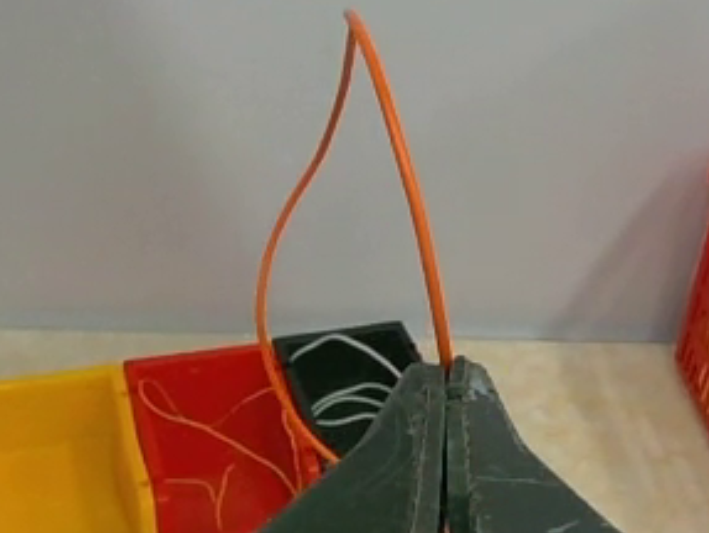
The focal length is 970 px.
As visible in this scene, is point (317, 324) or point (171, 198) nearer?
point (171, 198)

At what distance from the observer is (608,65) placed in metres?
0.803

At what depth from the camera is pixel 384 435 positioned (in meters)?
0.110

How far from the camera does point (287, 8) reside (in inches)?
29.42

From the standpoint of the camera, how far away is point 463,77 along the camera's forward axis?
800mm

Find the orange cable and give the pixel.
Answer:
[356,40]

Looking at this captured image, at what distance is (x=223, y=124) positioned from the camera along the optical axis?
31.85 inches

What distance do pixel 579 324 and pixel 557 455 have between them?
0.185 meters

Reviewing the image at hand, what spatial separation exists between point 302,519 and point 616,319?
37.81 inches

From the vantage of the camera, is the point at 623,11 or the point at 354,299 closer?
the point at 623,11

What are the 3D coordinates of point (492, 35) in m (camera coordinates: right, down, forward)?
(0.113, -0.187, 0.776)

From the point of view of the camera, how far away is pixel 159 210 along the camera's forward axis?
2.815 feet

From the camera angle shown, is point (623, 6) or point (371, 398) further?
point (371, 398)

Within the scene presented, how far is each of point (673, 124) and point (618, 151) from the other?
2.13 inches

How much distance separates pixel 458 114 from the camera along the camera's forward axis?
0.822 meters

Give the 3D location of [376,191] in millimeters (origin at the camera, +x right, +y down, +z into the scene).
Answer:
(21, -68, 867)

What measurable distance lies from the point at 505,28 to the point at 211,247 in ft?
1.076

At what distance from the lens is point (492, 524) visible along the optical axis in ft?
0.274
